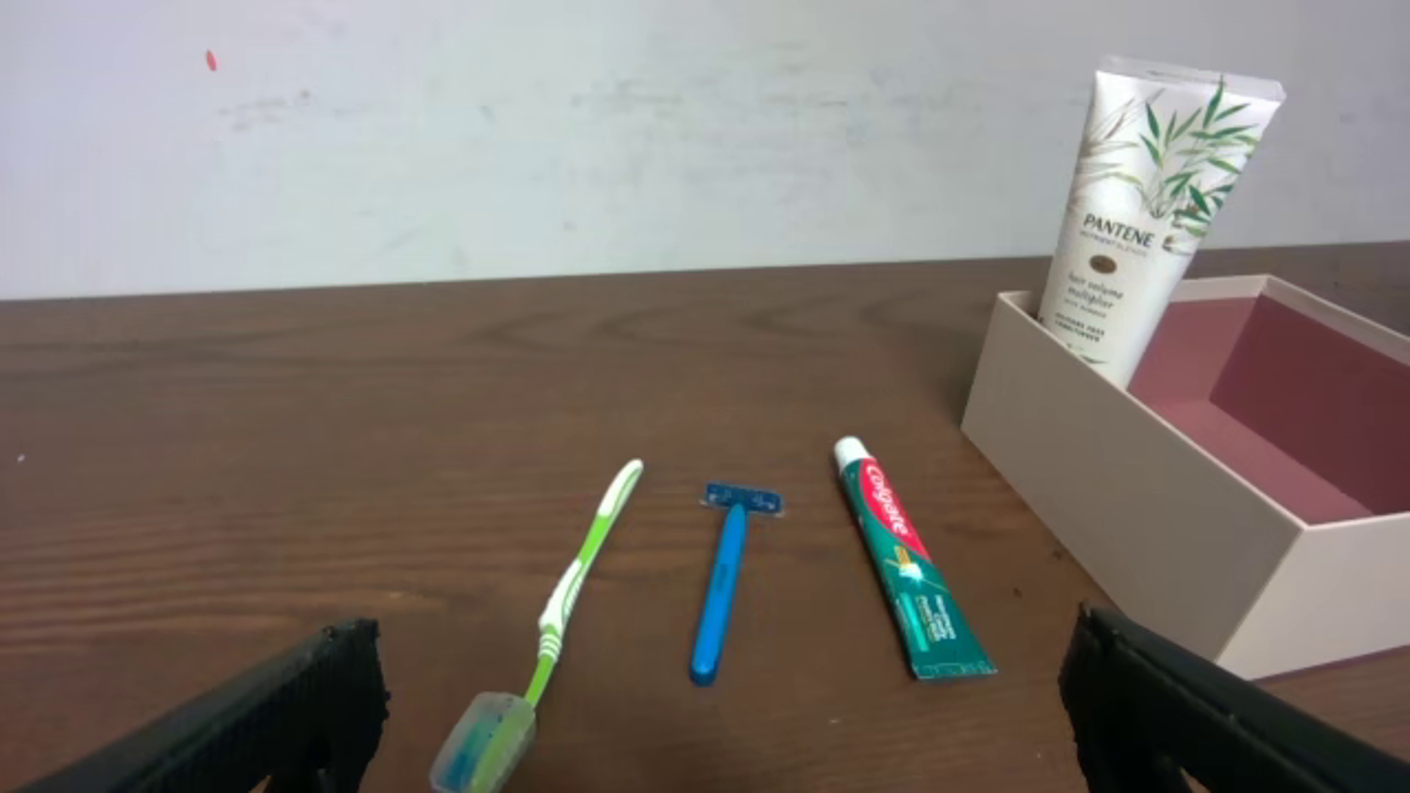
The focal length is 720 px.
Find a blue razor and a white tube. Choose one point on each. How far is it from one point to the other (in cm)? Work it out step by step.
Blue razor: at (741, 498), depth ~ 36.5 cm
White tube: at (1177, 120), depth ~ 29.3 cm
Offset across the image ~ 24.3 cm
Depth offset = 36.5 - 29.3 = 7.2 cm
Distance = sqrt(offset across the image**2 + depth offset**2) = sqrt(24.3**2 + 7.2**2) = 25.3 cm
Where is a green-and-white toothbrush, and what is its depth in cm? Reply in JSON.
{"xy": [492, 734], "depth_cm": 24.7}
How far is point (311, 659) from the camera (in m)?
0.084
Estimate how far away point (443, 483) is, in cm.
37.9
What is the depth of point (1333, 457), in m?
0.403
